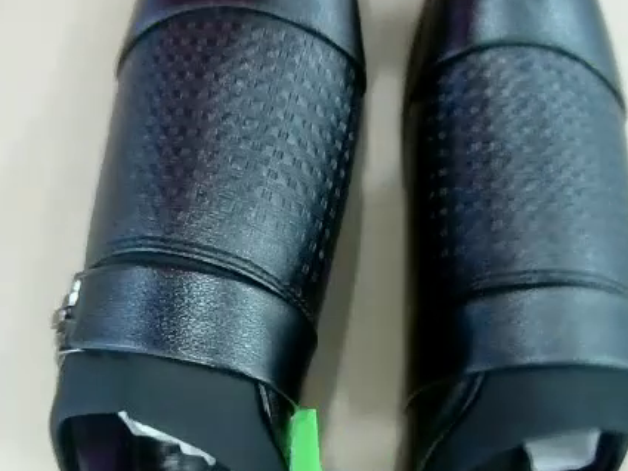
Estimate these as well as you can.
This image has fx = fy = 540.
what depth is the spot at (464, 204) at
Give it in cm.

About 14.9 centimetres

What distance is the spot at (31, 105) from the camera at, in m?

About 0.199 metres

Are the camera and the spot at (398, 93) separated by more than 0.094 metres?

Yes

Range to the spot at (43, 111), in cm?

About 19.9 centimetres

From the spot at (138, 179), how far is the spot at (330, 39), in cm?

About 7.0 centimetres

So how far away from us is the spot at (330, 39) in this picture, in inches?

About 6.1 inches

